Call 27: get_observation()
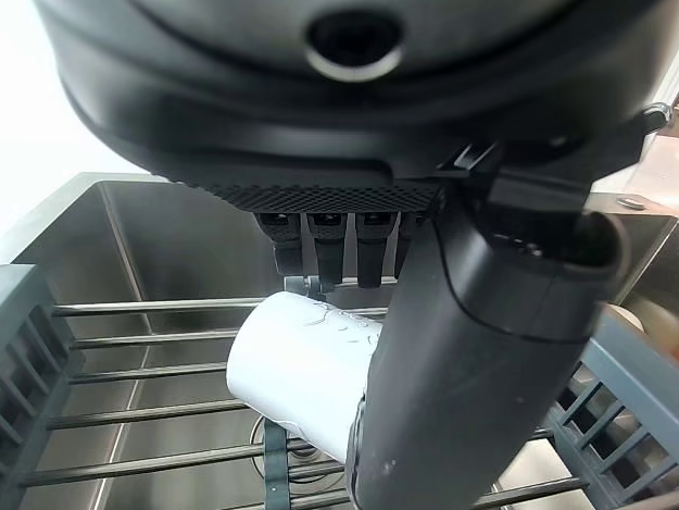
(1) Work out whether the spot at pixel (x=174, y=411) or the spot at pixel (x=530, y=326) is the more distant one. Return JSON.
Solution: {"result": "spot at pixel (x=174, y=411)"}
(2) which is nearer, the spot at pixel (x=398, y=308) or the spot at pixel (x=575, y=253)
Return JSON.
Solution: {"result": "spot at pixel (x=575, y=253)"}
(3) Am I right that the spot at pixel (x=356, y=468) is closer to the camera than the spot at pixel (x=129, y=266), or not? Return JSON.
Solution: {"result": true}
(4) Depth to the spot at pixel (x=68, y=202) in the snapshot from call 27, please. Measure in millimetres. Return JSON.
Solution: {"result_mm": 282}
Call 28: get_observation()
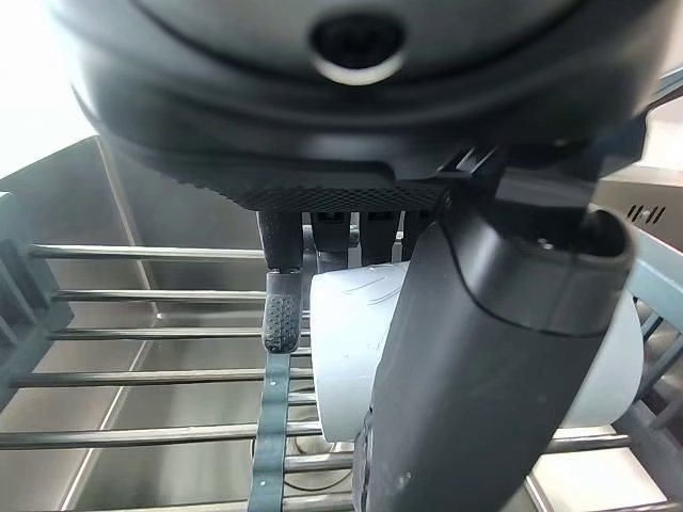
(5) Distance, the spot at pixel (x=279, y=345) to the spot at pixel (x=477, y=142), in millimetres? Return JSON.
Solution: {"result_mm": 111}
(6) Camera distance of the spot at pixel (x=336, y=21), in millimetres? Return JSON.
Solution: {"result_mm": 39}
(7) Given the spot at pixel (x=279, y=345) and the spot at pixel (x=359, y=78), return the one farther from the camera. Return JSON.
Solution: {"result": "spot at pixel (x=279, y=345)"}
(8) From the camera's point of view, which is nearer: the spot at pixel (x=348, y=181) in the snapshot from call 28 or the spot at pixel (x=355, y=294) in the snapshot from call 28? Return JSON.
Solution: {"result": "spot at pixel (x=348, y=181) in the snapshot from call 28"}
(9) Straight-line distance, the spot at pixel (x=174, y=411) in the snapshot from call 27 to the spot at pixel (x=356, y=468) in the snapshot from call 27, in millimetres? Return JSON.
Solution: {"result_mm": 134}
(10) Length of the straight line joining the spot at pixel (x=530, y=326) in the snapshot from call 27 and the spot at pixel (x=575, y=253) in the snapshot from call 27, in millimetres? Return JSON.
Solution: {"result_mm": 13}
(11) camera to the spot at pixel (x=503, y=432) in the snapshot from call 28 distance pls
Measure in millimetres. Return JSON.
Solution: {"result_mm": 62}
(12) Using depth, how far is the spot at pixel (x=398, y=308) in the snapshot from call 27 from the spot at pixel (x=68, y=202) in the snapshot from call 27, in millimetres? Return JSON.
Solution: {"result_mm": 320}
